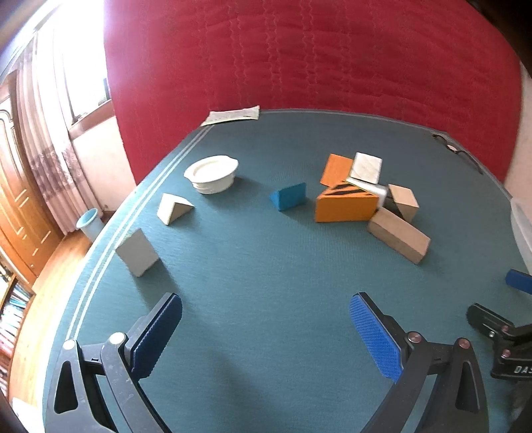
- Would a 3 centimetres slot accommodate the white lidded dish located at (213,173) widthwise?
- no
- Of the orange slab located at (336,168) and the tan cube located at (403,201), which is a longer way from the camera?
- That would be the orange slab.
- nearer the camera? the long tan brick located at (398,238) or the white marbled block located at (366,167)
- The long tan brick is in front.
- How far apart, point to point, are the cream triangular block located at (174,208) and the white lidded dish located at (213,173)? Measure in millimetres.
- Roughly 63 millimetres.
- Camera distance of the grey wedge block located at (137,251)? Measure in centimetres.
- About 14.7 centimetres.
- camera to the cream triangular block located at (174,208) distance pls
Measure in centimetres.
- Approximately 19.8 centimetres.
